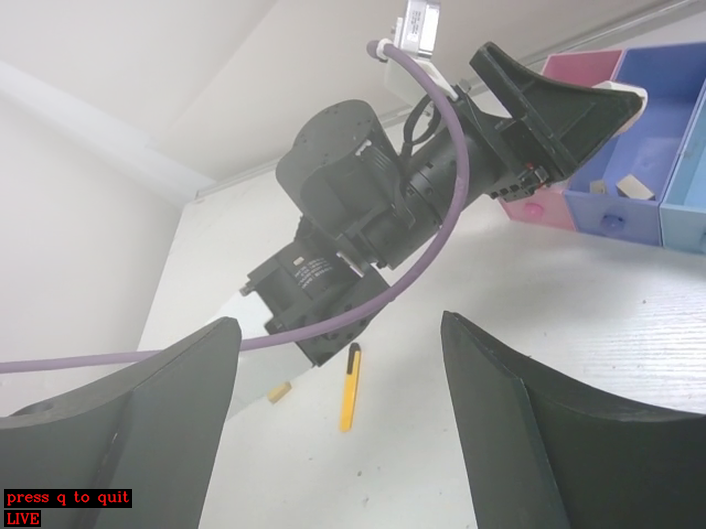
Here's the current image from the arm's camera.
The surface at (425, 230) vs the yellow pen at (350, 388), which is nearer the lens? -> surface at (425, 230)
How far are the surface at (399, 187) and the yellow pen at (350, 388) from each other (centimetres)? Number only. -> 30.6
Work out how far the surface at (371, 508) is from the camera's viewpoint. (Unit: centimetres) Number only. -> 43.9
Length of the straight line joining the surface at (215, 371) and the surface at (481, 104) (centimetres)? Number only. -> 57.1
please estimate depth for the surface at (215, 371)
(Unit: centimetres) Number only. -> 12.3
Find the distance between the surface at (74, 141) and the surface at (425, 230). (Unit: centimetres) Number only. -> 86.9
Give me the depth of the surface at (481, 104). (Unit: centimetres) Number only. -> 59.0
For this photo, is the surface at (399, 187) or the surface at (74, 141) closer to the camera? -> surface at (399, 187)
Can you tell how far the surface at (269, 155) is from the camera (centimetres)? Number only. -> 87.9
